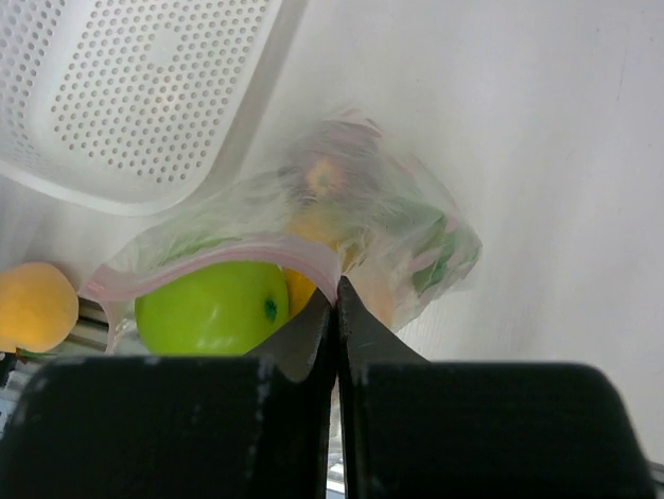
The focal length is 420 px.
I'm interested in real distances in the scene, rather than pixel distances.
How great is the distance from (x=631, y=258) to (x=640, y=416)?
0.18 metres

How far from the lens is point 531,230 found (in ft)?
1.47

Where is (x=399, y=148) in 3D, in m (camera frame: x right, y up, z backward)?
(0.072, 0.109, -0.441)

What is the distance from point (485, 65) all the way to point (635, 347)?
35.5 centimetres

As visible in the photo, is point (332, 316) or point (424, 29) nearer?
point (332, 316)

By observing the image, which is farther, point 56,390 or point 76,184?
point 76,184

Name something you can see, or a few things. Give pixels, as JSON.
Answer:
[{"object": "lime-green fruit", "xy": [210, 309]}, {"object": "clear zip-top bag", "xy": [372, 224]}]

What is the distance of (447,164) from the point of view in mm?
444

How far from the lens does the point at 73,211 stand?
0.43m

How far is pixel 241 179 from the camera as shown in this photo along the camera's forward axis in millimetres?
432

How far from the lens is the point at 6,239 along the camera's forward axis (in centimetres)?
42.7

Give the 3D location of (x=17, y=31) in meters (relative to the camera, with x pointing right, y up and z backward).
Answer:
(-0.292, 0.202, -0.385)

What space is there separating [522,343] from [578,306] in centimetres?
7.6

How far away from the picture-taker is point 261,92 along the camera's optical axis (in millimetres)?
434

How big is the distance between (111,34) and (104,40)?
10mm

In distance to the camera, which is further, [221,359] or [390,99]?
[390,99]

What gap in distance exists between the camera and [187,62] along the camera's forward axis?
1.392 ft

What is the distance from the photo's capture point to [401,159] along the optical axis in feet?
1.44
